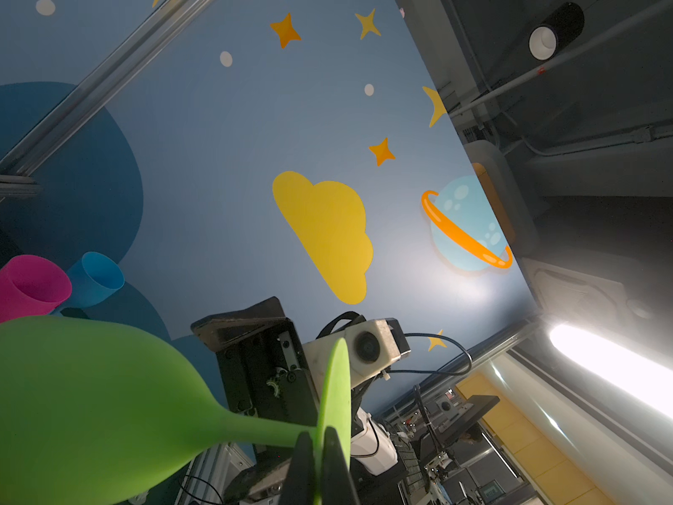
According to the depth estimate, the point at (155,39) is 560 millimeters from the camera.
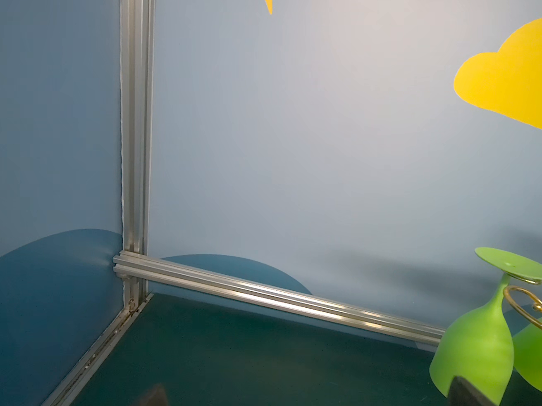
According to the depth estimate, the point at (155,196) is 555 millimeters from the camera.
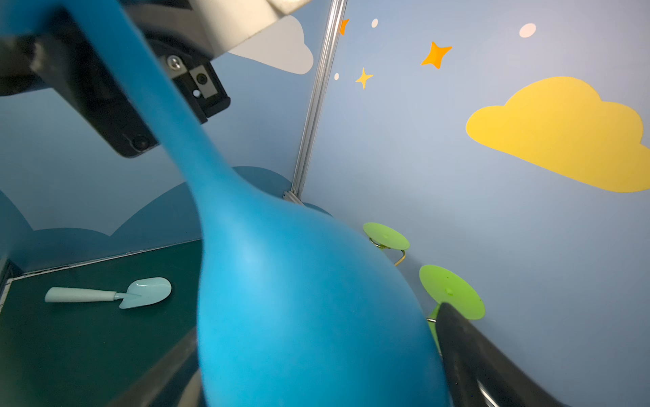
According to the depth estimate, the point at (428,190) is 535 millimeters from the camera.
